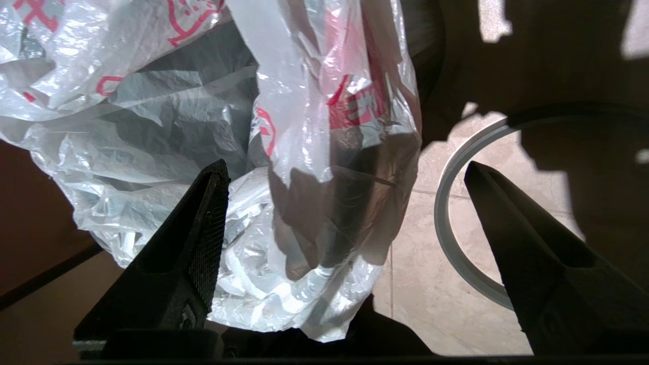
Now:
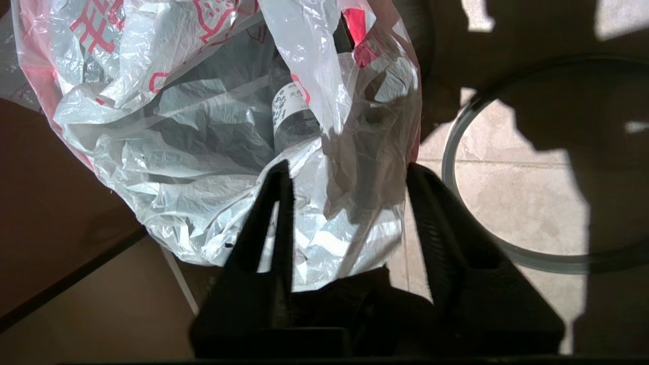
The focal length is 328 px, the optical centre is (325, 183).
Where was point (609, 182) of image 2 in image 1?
[608, 236]
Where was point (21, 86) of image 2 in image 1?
out of view
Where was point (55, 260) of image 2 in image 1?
[28, 258]
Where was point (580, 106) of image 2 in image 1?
[585, 155]
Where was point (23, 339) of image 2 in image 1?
out of view
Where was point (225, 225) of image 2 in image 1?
hidden
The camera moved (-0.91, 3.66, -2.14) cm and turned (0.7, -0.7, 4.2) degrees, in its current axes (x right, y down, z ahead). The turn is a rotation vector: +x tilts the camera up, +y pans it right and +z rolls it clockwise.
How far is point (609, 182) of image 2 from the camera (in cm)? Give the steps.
Same point in image 1: (608, 236)
Lens distortion: small
Corrected for the turn = (608, 236) rotated by (-0.7, 0.7, -4.2) degrees = (619, 219)
Shift in y = 219 - 182 = 37 px
Pixels from centre = 219 - 183 = 36 px
Depth = (focal length * move down - pixels from centre * move ahead) / shift = (328 * 3.66 - 36 * (-2.14)) / 37 = (1200.48 - (-77.04)) / 37 = 1277.52 / 37 = 34.5 cm
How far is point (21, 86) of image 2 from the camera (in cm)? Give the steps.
Same point in image 1: out of view, so can't triangulate
Depth by eye ≈ 45.8 cm
